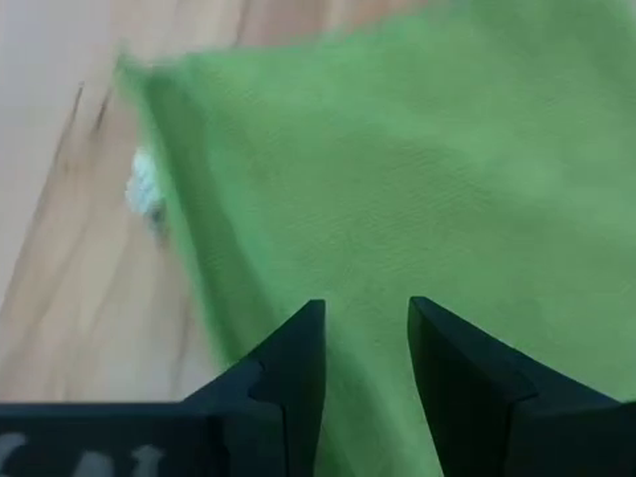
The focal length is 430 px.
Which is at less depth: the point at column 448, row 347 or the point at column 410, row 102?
the point at column 448, row 347
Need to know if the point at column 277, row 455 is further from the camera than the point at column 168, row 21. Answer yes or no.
no
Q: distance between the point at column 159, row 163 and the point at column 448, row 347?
118 mm
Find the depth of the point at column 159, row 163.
152 mm
